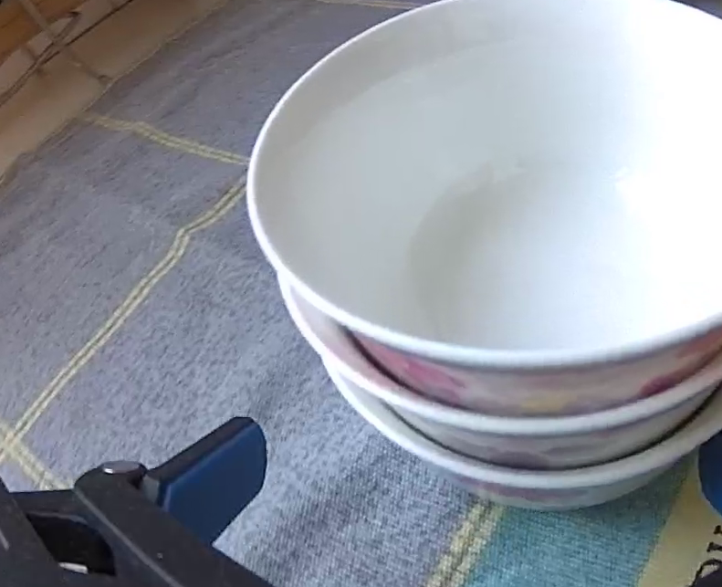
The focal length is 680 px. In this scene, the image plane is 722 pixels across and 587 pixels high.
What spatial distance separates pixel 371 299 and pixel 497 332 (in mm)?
28

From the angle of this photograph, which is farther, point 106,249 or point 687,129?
point 106,249

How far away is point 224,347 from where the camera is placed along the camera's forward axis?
21.6 cm

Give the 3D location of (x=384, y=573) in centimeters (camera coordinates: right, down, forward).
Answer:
(0.4, 6.8, 15.5)

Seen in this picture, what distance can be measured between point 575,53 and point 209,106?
218 mm

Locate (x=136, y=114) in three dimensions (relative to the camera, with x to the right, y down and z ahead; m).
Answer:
(-0.121, -0.092, 0.338)

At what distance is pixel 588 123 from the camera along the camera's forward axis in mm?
158

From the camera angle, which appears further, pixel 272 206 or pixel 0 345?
pixel 0 345

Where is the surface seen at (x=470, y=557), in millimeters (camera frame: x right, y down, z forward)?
(24, 63, 152)

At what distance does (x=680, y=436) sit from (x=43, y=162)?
33.1 centimetres

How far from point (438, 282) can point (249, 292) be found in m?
0.092

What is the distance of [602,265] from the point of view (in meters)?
0.150

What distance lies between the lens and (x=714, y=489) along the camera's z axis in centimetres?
11.9

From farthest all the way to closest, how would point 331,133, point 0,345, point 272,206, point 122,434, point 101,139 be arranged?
1. point 101,139
2. point 0,345
3. point 122,434
4. point 331,133
5. point 272,206

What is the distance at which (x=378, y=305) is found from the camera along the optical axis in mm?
148

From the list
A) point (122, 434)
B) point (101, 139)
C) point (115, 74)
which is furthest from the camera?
point (115, 74)

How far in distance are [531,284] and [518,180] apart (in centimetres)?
2.9

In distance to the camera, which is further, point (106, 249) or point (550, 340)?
point (106, 249)

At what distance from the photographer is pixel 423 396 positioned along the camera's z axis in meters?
0.102

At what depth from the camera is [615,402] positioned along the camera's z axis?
0.090m

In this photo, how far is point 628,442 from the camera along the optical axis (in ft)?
0.331

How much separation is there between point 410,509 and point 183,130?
0.225 meters

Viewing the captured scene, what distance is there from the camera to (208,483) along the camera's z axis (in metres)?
0.120
